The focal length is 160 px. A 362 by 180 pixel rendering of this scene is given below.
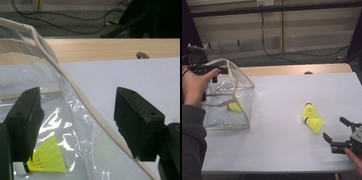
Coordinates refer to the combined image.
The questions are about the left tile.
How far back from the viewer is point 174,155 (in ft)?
0.212

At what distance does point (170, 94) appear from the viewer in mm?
495

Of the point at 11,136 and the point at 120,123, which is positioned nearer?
the point at 11,136

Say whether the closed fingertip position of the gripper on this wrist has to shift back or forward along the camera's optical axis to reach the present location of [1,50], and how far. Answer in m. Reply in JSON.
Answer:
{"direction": "forward", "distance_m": 0.126}

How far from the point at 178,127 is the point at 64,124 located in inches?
10.98

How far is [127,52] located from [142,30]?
124.5 centimetres

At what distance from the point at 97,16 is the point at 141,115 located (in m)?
1.845

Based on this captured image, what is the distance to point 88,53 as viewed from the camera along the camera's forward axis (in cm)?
48.6

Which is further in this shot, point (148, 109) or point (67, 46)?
point (67, 46)

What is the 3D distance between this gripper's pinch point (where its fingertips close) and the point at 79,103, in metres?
0.256

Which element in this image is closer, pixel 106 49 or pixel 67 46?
pixel 67 46

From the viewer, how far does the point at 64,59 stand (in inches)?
17.33

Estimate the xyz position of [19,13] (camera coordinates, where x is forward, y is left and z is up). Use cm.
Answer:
(138.2, 63.1, 69.8)

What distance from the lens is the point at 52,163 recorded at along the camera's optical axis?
0.287 meters

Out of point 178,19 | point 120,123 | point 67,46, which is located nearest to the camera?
point 120,123

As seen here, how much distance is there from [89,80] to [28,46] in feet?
0.689

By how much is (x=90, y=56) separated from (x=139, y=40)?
0.747ft

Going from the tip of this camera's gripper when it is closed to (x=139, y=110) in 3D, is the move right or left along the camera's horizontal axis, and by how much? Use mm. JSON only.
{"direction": "right", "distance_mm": 33}

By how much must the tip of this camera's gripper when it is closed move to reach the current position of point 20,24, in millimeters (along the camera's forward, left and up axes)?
(69, 72, 86)

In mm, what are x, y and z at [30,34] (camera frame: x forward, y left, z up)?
(176, 68, 63)

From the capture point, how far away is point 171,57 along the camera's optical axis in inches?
23.07

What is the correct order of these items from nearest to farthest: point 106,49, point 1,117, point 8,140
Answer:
point 8,140
point 1,117
point 106,49

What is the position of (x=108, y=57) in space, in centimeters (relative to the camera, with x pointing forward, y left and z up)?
(50.9, -5.3, 9.7)

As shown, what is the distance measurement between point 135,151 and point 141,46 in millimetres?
561

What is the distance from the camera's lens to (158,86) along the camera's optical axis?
493 mm

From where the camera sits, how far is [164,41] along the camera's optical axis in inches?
25.96

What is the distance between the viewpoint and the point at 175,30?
1.408m
